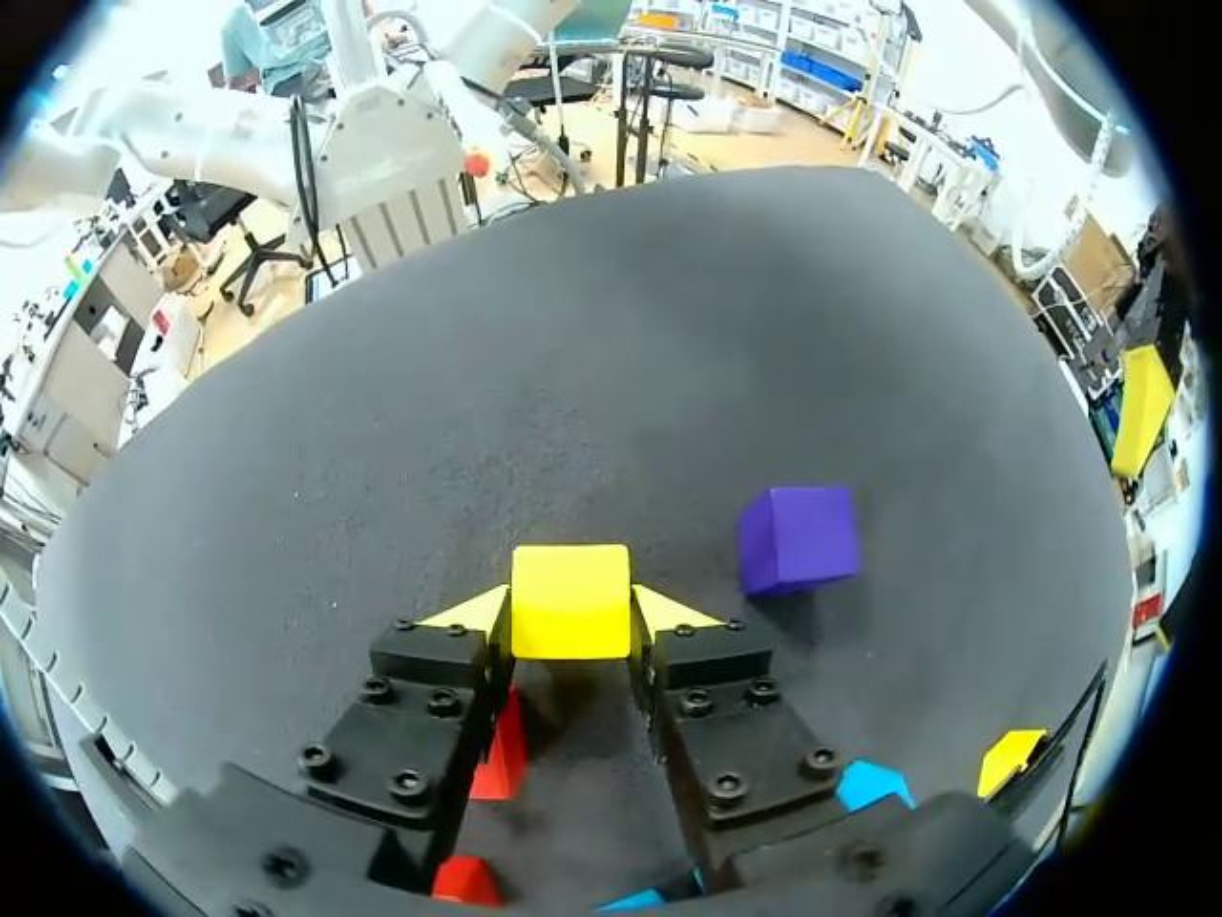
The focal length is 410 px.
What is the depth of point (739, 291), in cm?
18.9
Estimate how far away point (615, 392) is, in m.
0.16
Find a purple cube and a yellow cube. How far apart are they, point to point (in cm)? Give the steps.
Purple cube: at (797, 541), depth ≈ 10.4 cm
Yellow cube: at (569, 598), depth ≈ 9.5 cm
Offset in the image plane ≈ 6.6 cm
Depth offset = 10.4 - 9.5 = 0.9 cm
Straight-line distance = √(offset in the image plane² + depth offset²) = √(6.6² + 0.9²) = 6.7 cm
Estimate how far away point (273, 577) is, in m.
0.12
